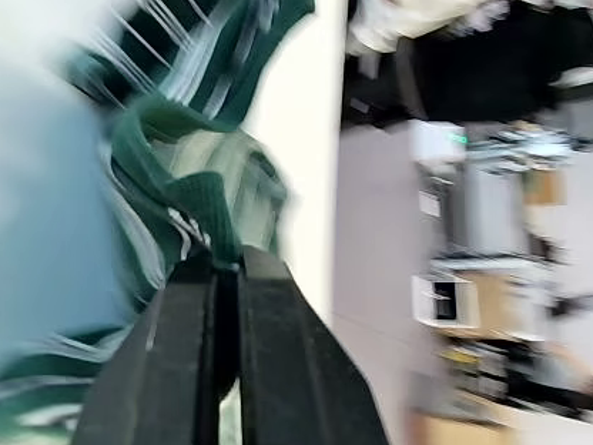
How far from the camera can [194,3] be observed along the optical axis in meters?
0.176

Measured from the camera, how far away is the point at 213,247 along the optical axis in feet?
0.290

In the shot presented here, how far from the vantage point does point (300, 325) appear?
0.226ft

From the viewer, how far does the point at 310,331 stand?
0.068 meters

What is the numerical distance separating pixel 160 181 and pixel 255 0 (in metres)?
0.103

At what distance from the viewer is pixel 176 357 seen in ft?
0.203

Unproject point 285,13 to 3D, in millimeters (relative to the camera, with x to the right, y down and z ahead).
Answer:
(-4, -80, 165)

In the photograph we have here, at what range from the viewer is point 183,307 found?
0.230ft

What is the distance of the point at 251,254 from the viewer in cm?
8.5

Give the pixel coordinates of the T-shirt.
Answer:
[204,147]

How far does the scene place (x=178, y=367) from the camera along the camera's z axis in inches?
2.38

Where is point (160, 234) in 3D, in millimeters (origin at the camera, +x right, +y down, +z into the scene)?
(-34, 3, 103)
